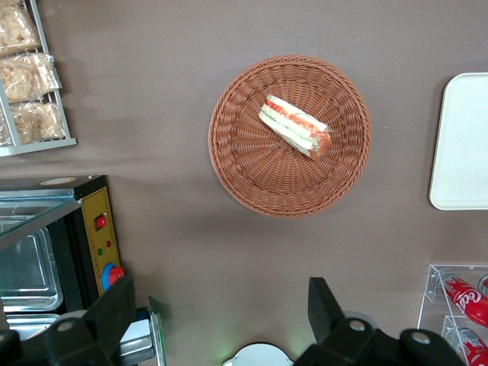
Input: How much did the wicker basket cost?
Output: I can't tell its price from the photo.
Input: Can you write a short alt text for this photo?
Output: A wrapped sandwich in a round wicker basket on a grey-brown table, with a black and yellow appliance, a white tray and red bottles around it.
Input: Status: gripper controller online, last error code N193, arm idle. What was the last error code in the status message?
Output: N193
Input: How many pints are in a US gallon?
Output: 8 pints
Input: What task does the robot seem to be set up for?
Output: It seems to be set up for handling or preparing food, such as moving a sandwich from a basket.
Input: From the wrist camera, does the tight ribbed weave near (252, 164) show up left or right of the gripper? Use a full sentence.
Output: To bring the tool in line with the tight ribbed weave near (252, 164), nudge it right.
